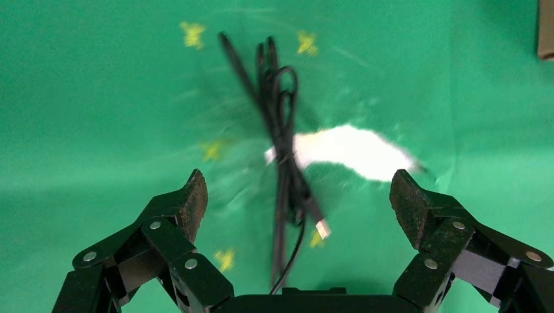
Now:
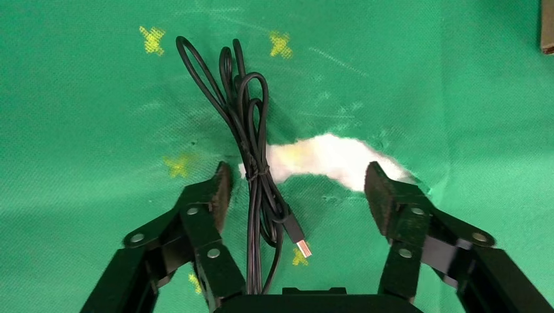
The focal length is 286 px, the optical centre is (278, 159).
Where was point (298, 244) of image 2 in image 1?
[317, 226]
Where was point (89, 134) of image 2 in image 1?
[129, 118]
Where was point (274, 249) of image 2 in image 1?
[298, 229]
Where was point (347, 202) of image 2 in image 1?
[361, 189]
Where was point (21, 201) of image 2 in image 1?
[64, 179]
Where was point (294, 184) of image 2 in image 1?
[314, 170]
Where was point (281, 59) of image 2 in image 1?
[307, 56]
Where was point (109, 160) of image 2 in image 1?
[147, 144]
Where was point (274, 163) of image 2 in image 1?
[297, 151]
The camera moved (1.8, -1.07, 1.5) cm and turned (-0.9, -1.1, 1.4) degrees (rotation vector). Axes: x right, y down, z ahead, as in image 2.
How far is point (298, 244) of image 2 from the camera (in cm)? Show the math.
In image 1: (317, 226)
Lens distortion: small
Without the rotation = (317, 226) rotated by (0.9, 1.1, -1.4) degrees = (324, 220)
Disparity in x = 324 - 298 = 26 px
Pixels from centre = 324 - 278 = 46 px
Depth = (focal length * move right - pixels from centre * move ahead) / disparity = (286 * 1.8 - 46 * 1.5) / 26 = (514.8 - 69) / 26 = 445.8 / 26 = 17.1 cm
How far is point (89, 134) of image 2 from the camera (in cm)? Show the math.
In image 1: (129, 118)
Lens distortion: small
Without the rotation = (129, 118) rotated by (0.9, 1.1, -1.4) degrees = (135, 117)
Disparity in x = 135 - 89 = 46 px
Pixels from centre = 135 - 278 = -143 px
Depth = (focal length * move right - pixels from centre * move ahead) / disparity = (286 * 1.8 - (-143) * 1.5) / 46 = (514.8 - (-214.5)) / 46 = 729.3 / 46 = 15.9 cm
